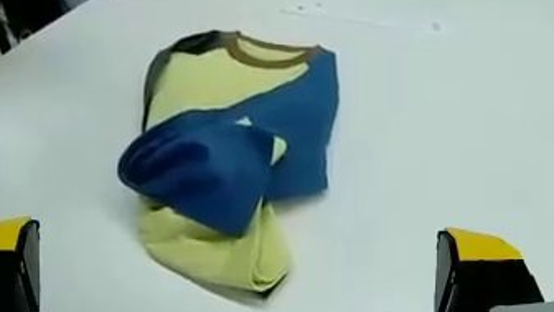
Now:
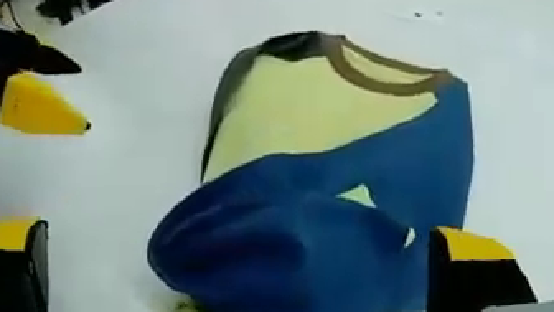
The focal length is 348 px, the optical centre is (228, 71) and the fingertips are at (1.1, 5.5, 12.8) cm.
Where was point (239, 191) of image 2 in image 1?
[170, 132]
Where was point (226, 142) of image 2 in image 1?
[157, 110]
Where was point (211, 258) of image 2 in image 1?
[157, 169]
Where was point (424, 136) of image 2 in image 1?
[299, 90]
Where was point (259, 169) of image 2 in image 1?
[182, 119]
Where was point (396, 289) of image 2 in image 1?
[280, 181]
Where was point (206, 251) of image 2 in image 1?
[153, 165]
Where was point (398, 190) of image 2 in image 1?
[279, 124]
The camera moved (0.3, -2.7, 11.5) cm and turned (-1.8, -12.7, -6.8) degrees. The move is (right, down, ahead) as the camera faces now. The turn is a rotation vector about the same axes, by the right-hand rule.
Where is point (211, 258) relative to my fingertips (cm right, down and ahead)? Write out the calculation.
Same point in image 1: (157, 169)
Lens distortion: too large to triangulate
Depth by eye ≈ 14.4 cm
Right of the camera ≈ -0.8 cm
Down from the camera ≈ 8.6 cm
Offset = (right, down, depth) - fingertips = (-0.8, 8.6, 14.4) - (1.1, 5.5, 12.8) = (-1.9, 3.1, 1.6) cm
Is that point where the fingertips would close? no
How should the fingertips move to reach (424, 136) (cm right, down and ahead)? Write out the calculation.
Same point in image 1: (299, 90)
Lens distortion: too large to triangulate
Depth by eye ≈ 23.7 cm
Right of the camera ≈ 15.2 cm
Down from the camera ≈ 5.0 cm
Offset = (right, down, depth) - fingertips = (15.2, 5.0, 23.7) - (1.1, 5.5, 12.8) = (14.1, -0.5, 10.9) cm
Is that point where the fingertips would close? no
